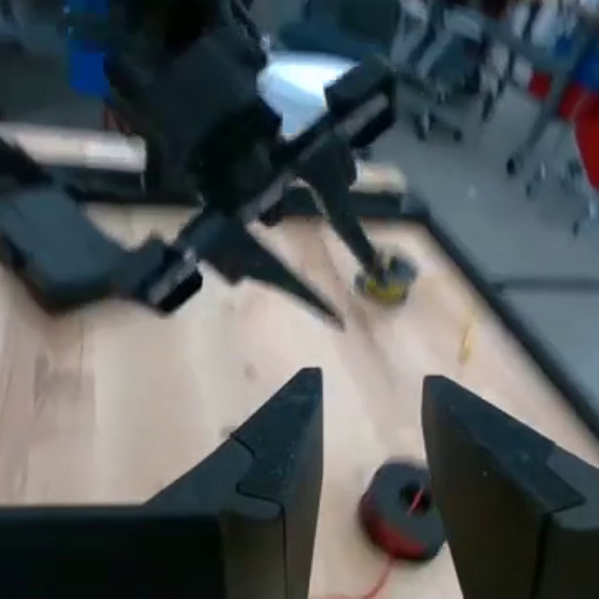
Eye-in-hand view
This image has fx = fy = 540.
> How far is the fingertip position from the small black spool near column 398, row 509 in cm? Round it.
Looks like 29cm.
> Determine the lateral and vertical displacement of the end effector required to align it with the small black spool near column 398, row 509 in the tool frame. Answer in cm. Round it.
It's 4cm right and 21cm down.
